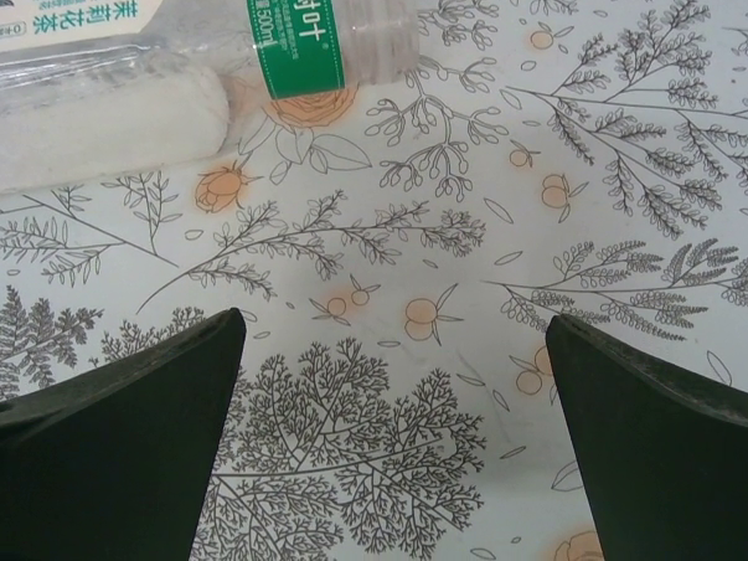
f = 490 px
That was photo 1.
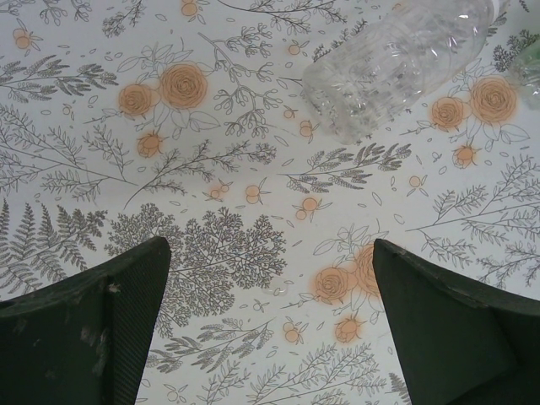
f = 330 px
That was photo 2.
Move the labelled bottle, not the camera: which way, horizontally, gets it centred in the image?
left
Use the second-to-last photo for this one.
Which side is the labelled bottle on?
left
